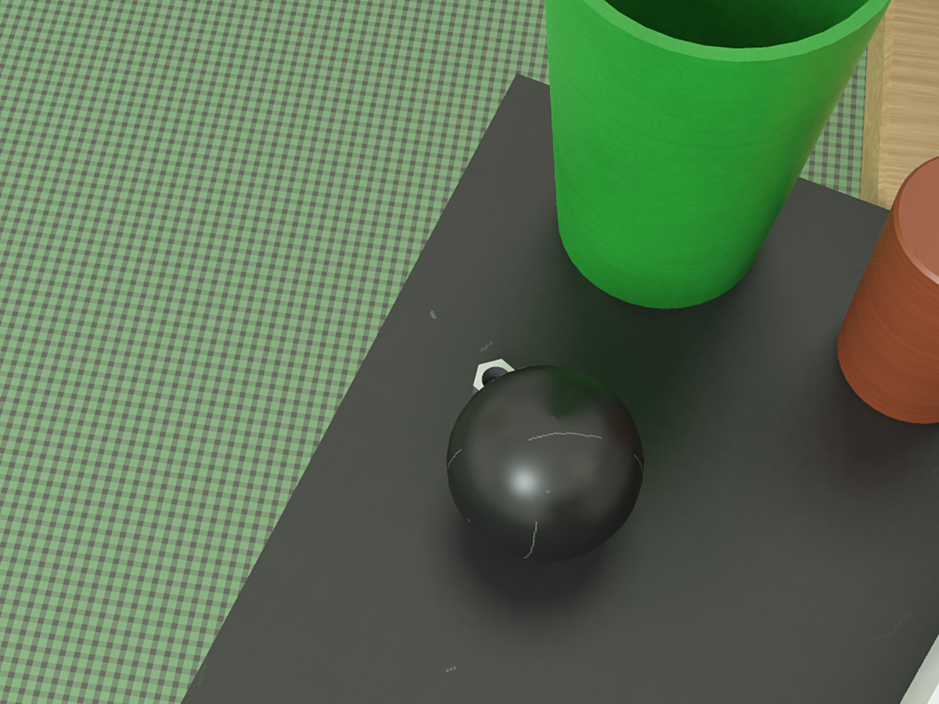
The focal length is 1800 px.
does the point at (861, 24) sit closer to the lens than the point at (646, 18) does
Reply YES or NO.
YES
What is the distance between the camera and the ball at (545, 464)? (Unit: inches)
14.6 in
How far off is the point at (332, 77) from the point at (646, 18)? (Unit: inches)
32.0 in
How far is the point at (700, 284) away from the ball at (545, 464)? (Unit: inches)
3.0 in
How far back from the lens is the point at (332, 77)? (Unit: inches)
47.7 in
